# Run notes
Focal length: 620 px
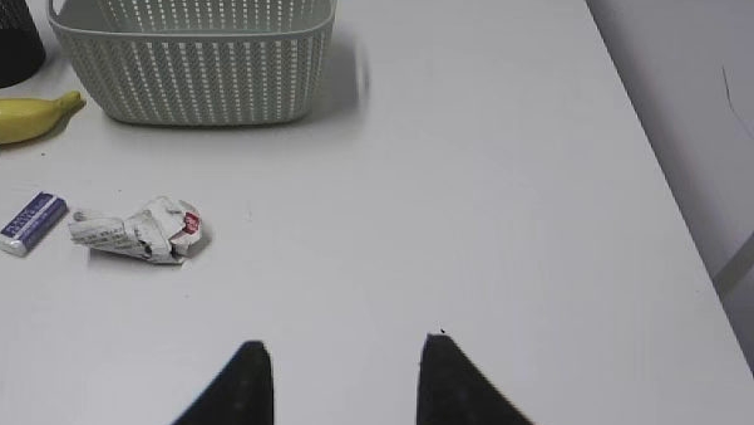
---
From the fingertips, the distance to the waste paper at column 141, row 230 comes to 319 millimeters.
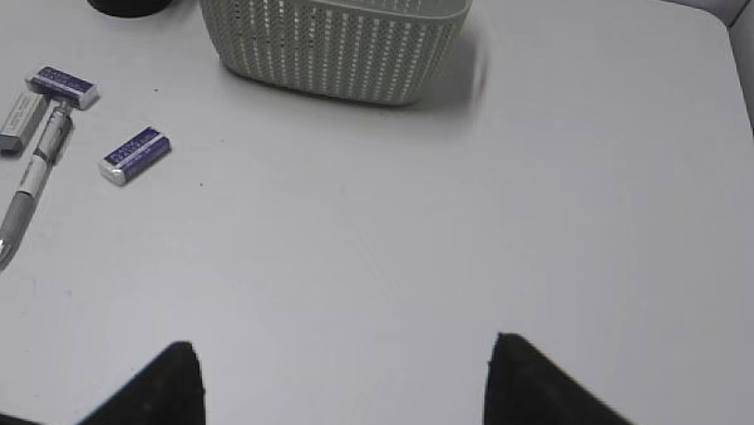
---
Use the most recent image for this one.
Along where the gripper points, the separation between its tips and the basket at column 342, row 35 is 363 millimeters.
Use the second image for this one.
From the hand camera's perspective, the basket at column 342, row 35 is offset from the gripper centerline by 34 millimeters up.
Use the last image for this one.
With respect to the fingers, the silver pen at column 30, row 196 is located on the left.
